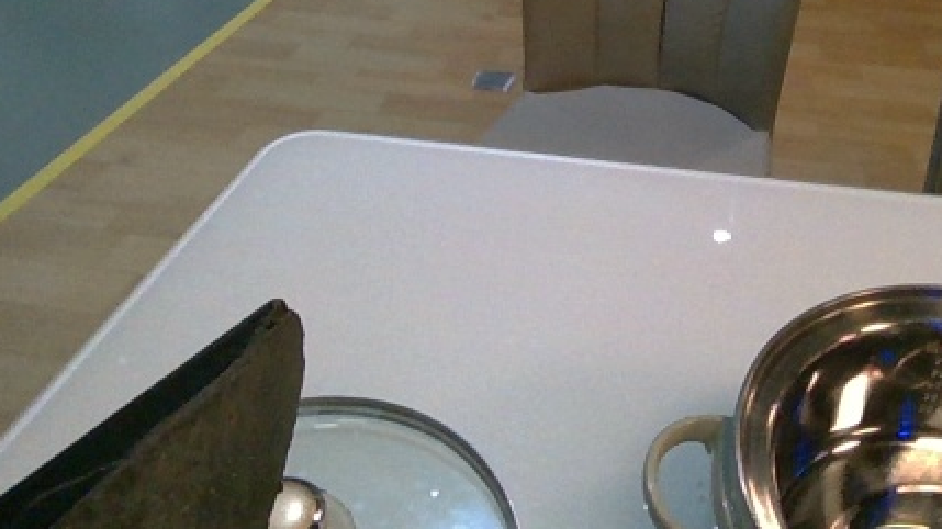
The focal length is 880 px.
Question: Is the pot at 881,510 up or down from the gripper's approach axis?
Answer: Move down.

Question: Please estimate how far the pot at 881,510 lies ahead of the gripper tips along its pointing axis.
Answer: Something like 21.4cm.

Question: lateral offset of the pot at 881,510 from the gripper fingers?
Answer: 14.3cm to the right.

